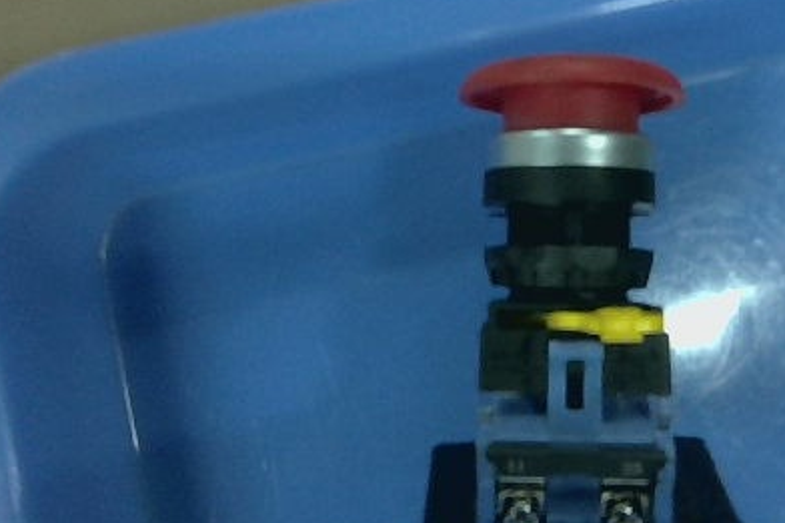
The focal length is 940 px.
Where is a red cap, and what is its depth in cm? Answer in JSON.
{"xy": [605, 93], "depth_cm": 15.0}
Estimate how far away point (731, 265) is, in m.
0.20
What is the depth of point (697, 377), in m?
0.20
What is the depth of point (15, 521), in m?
0.17
